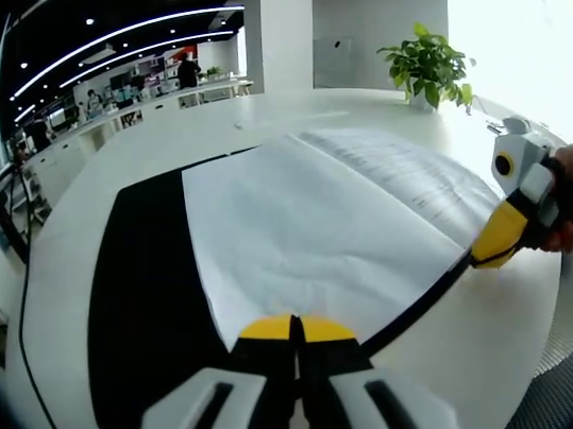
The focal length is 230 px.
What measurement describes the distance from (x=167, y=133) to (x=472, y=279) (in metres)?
0.660

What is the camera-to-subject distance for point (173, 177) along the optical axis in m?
0.283

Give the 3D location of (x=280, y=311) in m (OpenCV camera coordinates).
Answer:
(-0.004, 0.058, 0.125)

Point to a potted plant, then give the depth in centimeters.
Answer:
(428, 65), 54.0 centimeters

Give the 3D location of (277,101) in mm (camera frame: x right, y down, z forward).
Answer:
(-33, -399, 719)

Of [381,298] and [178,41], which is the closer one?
[381,298]

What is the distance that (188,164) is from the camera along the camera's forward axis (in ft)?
1.046

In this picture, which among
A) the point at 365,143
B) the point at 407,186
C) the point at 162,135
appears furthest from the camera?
the point at 162,135

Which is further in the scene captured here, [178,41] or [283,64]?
[178,41]

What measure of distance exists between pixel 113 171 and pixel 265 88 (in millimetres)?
2588

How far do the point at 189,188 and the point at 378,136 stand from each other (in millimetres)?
317

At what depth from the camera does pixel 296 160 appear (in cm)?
27.6

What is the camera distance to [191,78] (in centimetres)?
347.4

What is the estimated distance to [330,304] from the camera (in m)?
0.125

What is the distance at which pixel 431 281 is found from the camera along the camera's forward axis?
0.124 meters

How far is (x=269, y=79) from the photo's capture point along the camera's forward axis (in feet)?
7.899

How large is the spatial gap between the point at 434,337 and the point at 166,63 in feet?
17.807

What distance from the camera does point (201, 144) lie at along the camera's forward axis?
388mm
